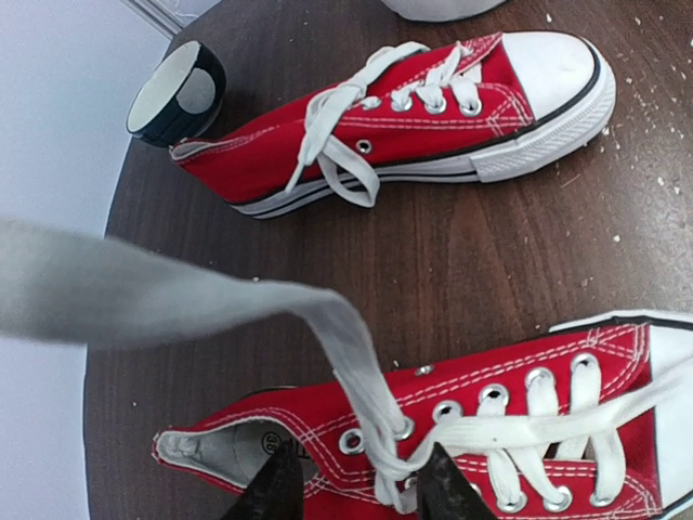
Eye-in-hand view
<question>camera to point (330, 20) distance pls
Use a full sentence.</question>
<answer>In this image, the depth of point (330, 20) is roughly 29.2 centimeters.</answer>
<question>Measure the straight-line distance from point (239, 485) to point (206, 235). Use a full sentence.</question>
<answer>Going straight from point (239, 485) to point (206, 235) covers 20.4 centimeters.</answer>
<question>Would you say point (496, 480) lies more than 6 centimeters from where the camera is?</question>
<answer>Yep</answer>
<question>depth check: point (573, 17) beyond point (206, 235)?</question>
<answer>Nope</answer>
